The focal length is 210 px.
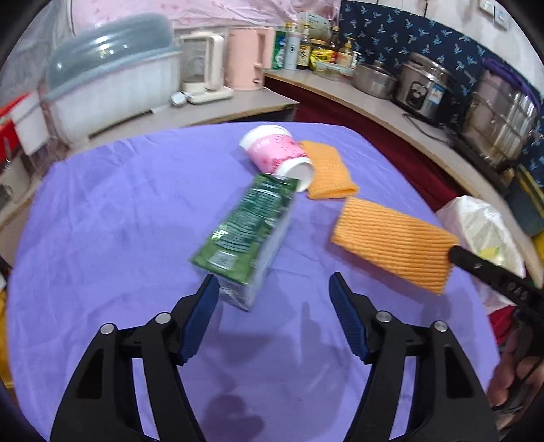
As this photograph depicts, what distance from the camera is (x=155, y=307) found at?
145 millimetres

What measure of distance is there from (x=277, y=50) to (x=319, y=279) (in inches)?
34.37

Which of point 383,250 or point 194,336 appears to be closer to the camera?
point 194,336

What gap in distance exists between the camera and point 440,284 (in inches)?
5.74

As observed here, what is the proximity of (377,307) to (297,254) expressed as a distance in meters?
0.098

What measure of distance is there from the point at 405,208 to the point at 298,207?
0.594 feet

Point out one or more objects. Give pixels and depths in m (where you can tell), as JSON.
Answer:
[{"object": "pink-and-white paper cup", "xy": [275, 153], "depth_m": 0.230}, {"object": "green carton", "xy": [248, 231], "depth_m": 0.146}, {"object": "purple tablecloth", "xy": [119, 204], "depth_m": 0.207}, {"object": "orange foam net", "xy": [328, 170]}]

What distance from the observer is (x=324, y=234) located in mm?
225

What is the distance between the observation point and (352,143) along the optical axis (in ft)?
1.279

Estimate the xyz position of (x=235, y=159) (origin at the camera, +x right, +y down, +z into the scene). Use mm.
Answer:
(-54, -88, 288)

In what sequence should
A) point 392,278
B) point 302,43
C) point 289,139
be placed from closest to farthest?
point 392,278 < point 289,139 < point 302,43

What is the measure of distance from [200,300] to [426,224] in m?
0.208

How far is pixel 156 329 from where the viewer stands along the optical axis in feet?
0.212

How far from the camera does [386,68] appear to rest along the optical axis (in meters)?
0.777

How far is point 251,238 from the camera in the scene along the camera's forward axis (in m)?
0.143

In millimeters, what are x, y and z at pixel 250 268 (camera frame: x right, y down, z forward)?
(-14, 30, 129)

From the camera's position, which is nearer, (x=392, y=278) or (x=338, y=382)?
(x=338, y=382)

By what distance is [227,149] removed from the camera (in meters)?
0.302
